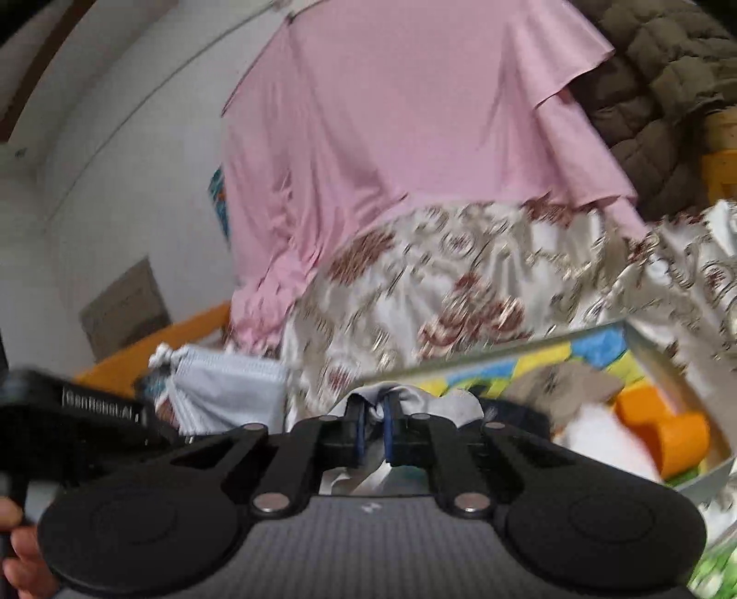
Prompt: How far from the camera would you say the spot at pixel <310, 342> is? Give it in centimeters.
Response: About 52.5 centimeters from the camera.

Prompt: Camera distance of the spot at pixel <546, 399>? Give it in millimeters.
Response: Maybe 230 millimeters.

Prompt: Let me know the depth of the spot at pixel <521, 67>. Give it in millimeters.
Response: Approximately 535 millimeters.

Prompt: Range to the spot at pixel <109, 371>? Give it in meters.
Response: Close to 0.451 meters.

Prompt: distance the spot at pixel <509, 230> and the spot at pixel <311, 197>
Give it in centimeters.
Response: approx 63.9 centimeters

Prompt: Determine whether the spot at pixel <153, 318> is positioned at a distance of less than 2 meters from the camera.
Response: Yes

